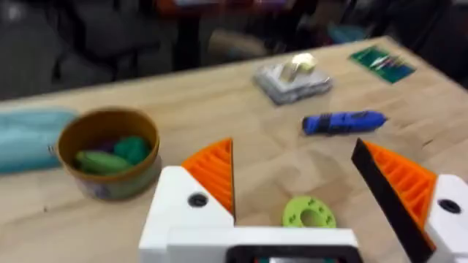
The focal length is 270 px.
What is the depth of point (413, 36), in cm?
166.1
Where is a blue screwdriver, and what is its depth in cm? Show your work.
Pixel: (353, 121)
Edges: (343, 112), (345, 133)
Size in pixels = sqrt((345 - 343)^2 + (133 - 112)^2) = 21 px
Actual size: about 4.8 cm
Distance = focal length * actual size / size in pixels = 270 * 4.8 / 21 = 61.7 cm
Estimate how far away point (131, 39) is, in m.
1.51
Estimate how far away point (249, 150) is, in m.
0.55
